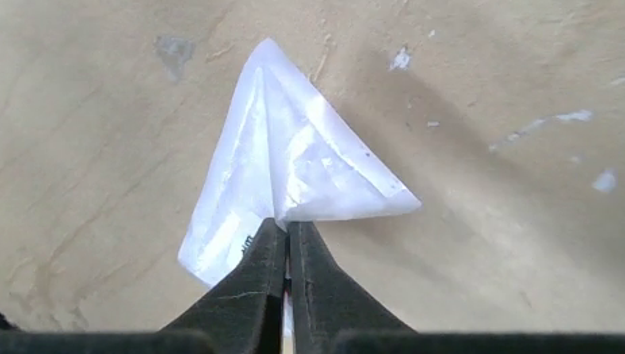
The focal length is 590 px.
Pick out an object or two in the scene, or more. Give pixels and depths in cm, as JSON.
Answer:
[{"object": "small white packet", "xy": [294, 149], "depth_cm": 14.4}]

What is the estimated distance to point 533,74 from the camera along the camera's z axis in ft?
0.571

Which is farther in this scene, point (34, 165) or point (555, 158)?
point (34, 165)

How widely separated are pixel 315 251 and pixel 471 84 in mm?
92

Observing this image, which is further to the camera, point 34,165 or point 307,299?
point 34,165

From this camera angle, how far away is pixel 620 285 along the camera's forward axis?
18.4cm

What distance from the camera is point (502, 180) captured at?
18.7cm

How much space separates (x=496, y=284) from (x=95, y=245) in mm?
171

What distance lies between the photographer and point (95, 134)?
0.790 ft

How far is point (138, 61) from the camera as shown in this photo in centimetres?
22.2

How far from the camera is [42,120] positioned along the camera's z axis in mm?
249

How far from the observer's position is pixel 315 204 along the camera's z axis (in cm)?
14.3

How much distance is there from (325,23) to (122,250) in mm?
136

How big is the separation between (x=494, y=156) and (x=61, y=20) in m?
0.173

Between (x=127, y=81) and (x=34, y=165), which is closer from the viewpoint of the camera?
(x=127, y=81)

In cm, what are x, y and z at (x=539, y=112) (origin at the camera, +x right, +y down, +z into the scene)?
(6.8, -1.9, 17.7)

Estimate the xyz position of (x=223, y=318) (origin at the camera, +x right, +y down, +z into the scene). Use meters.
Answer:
(-0.013, 0.020, 0.084)

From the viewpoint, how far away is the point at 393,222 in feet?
0.673
